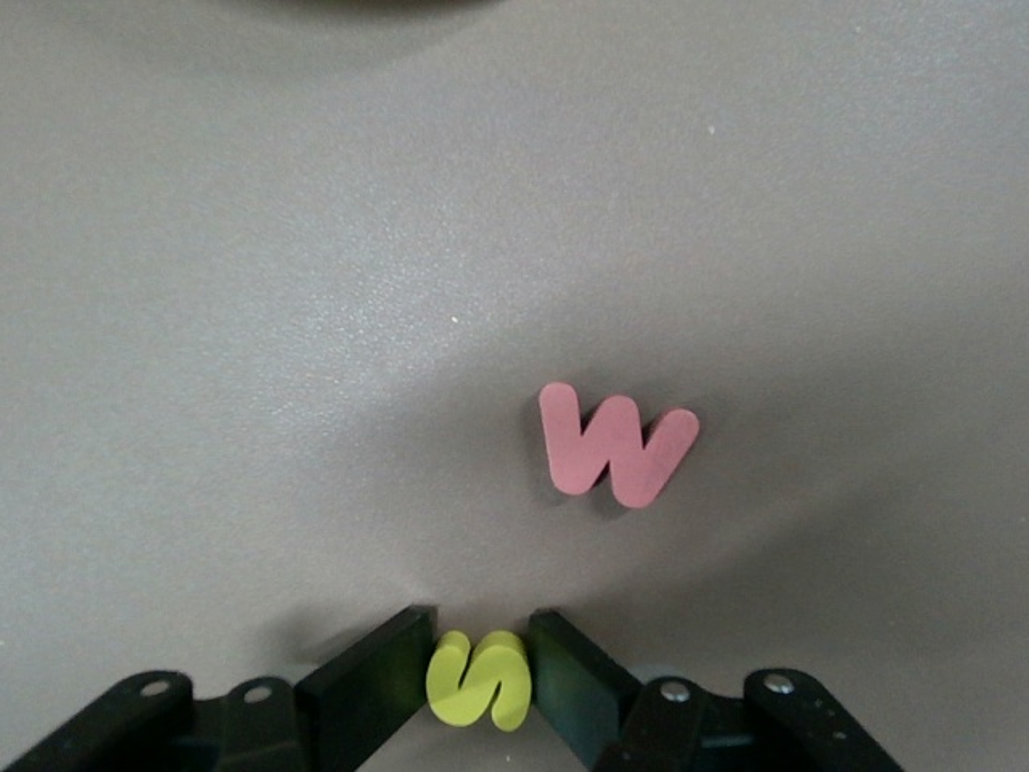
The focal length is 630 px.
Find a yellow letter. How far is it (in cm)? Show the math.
Pixel: (499, 671)
Endpoints: (426, 681), (529, 681)
Size in pixels = 529 - 426 = 103 px
True size ≈ 2.3 cm
Depth = focal length × true size / size in pixels = 630 × 2.3 / 103 = 14.1 cm
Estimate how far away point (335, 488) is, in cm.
14.8
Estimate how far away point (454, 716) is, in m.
0.137
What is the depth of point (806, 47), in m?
0.141
